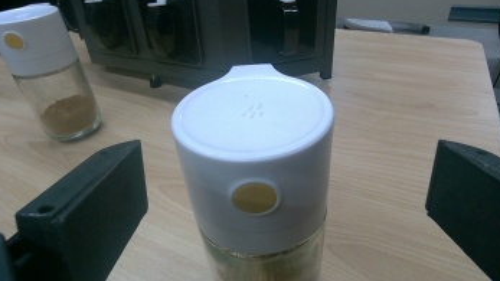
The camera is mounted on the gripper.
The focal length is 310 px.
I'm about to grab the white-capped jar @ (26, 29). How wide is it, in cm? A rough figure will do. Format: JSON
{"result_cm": 6}
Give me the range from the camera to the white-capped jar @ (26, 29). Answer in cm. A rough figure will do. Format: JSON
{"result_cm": 27}
